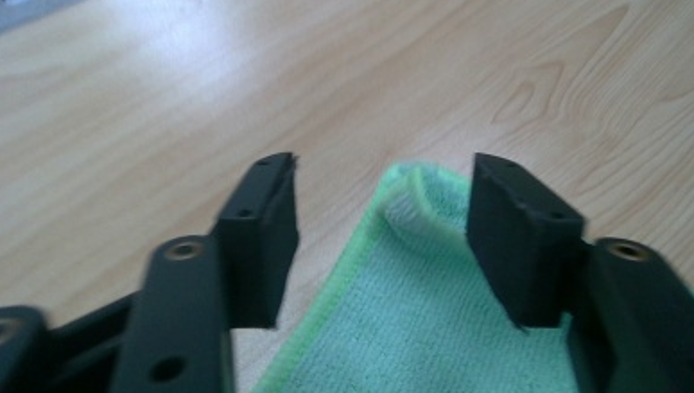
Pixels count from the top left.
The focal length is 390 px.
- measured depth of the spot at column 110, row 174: 175 mm.
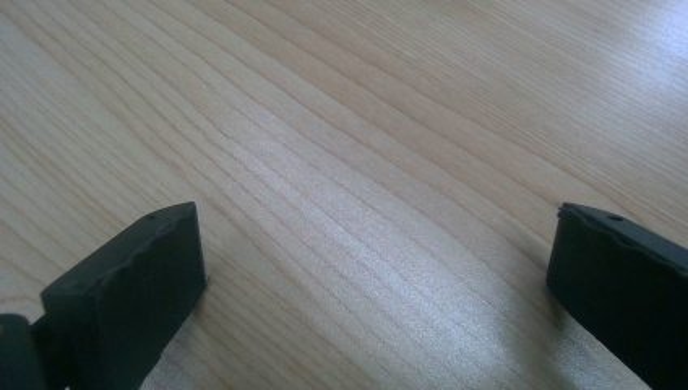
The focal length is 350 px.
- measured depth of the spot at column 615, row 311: 68 mm.
